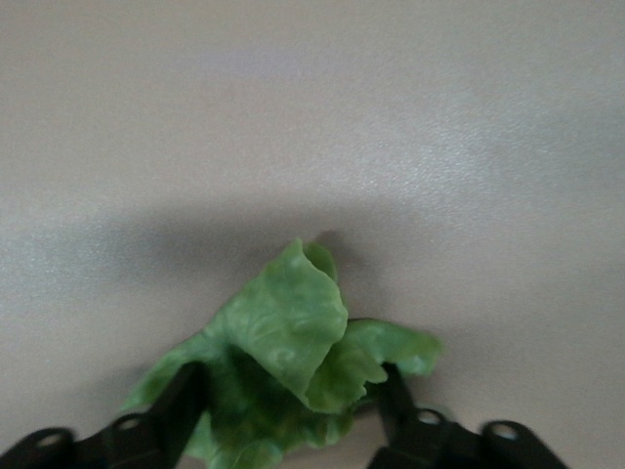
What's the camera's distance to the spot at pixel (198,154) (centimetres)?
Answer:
around 14.7cm
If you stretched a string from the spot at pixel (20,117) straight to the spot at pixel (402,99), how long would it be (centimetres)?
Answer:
around 15.2cm
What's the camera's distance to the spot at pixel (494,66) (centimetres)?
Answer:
around 13.9cm
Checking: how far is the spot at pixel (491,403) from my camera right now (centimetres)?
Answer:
around 14.8cm
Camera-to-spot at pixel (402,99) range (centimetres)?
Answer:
around 14.2cm
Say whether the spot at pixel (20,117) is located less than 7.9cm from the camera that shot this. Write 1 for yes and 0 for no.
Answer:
0
